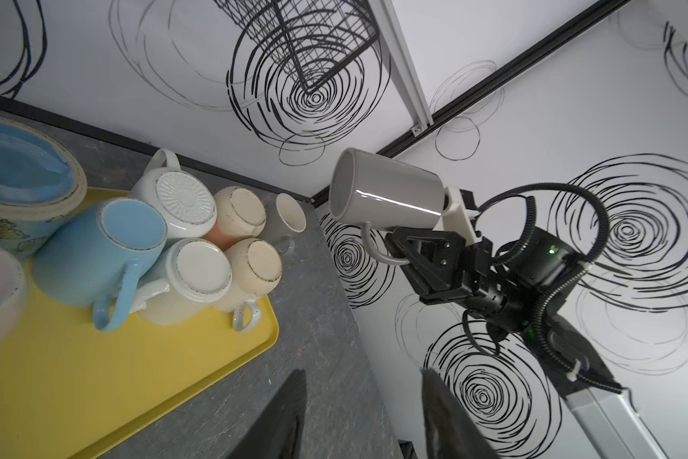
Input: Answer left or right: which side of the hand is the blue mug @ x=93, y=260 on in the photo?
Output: Left
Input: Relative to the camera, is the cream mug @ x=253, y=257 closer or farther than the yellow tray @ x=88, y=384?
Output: Farther
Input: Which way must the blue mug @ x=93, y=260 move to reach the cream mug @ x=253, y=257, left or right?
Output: Right
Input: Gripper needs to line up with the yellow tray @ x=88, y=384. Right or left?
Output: Left
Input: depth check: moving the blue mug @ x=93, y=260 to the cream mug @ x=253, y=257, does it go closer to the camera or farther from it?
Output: Farther
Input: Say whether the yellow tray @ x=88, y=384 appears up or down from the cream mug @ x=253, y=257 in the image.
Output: Down
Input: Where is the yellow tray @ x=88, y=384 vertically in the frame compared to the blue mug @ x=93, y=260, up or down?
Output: Down
